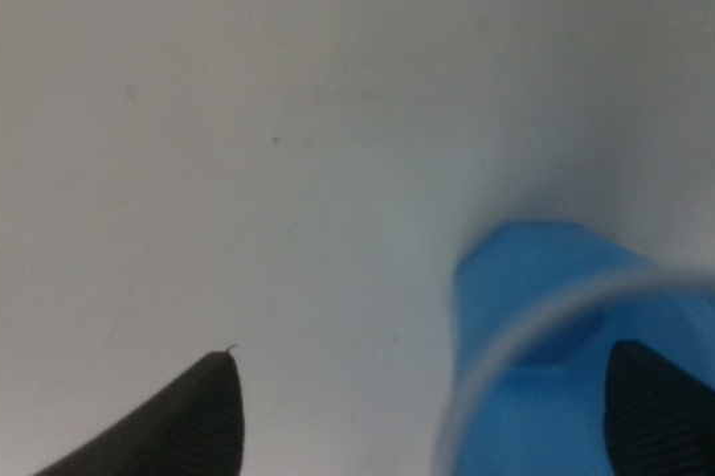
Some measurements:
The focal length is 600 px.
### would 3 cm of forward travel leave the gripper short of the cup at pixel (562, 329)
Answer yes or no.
yes

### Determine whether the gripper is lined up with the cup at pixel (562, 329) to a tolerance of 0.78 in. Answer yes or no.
no

